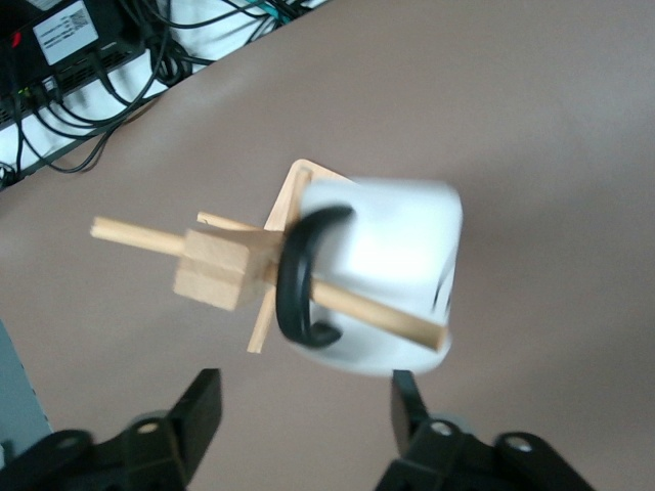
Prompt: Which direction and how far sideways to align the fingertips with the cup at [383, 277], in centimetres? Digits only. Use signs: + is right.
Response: 3.4

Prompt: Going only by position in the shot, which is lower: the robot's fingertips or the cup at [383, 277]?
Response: the robot's fingertips

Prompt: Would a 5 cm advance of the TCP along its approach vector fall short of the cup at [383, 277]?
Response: no

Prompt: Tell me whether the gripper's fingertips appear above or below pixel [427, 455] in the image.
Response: above

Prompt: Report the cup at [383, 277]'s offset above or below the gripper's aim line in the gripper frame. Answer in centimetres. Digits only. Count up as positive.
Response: 4.8

